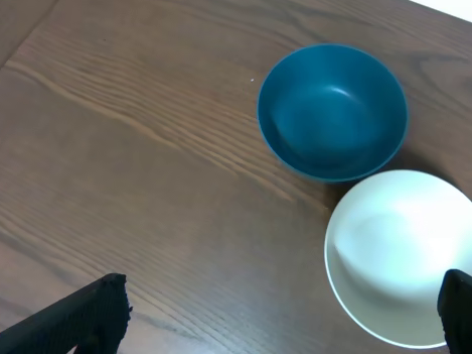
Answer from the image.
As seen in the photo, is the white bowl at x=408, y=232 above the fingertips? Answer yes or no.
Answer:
Yes.
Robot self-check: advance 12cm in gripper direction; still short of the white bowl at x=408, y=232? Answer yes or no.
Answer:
yes
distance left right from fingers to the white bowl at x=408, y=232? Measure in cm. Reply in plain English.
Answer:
Measured sideways from the fingers, the position of the white bowl at x=408, y=232 is 15.4cm right.
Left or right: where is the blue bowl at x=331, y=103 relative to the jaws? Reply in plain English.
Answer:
Aligning the TCP with the blue bowl at x=331, y=103 requires a shift to the right.
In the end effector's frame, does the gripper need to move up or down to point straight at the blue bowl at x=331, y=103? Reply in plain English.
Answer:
In the tool frame, pointing straight at the blue bowl at x=331, y=103 requires the gripper to move down.
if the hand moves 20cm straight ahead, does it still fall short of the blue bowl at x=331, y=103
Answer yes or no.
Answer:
yes
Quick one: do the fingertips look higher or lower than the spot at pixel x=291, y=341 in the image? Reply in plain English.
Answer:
The fingertips are higher in the image.
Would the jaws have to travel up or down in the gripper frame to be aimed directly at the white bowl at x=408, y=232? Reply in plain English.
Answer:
In the end effector's frame, pointing straight at the white bowl at x=408, y=232 requires the gripper to move down.
